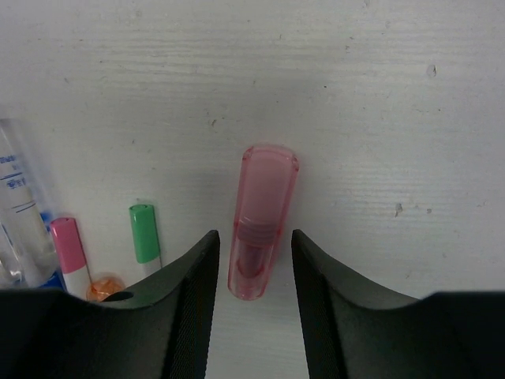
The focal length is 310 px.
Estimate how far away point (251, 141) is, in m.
0.153
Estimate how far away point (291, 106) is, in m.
0.146
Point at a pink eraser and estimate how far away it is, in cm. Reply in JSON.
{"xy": [271, 167], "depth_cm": 14.3}
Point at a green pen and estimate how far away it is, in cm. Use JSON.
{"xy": [146, 242], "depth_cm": 16.9}
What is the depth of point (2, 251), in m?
0.158
